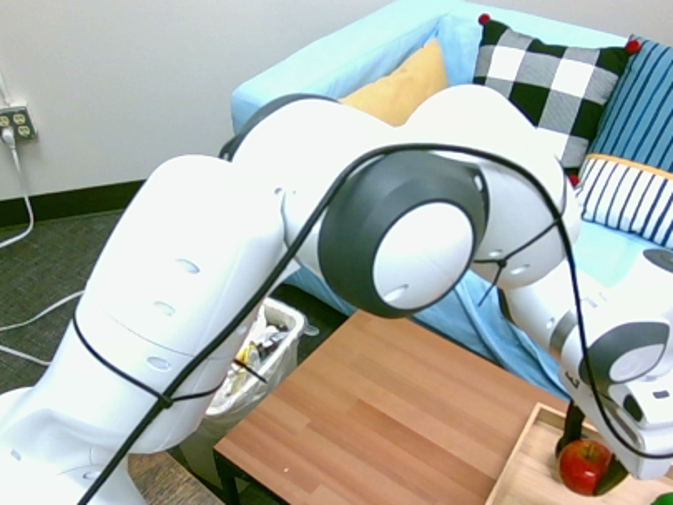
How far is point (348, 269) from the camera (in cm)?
39.1
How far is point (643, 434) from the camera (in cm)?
74.7
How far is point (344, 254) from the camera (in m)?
0.389
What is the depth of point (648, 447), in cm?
74.5
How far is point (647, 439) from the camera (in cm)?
74.4
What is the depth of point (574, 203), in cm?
51.8
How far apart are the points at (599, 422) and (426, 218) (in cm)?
58.0
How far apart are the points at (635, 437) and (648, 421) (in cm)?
5.3
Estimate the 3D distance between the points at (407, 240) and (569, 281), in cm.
40.9
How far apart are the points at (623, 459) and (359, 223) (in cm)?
58.8
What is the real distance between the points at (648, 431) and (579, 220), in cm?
34.0
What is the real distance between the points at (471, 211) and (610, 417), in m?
0.530
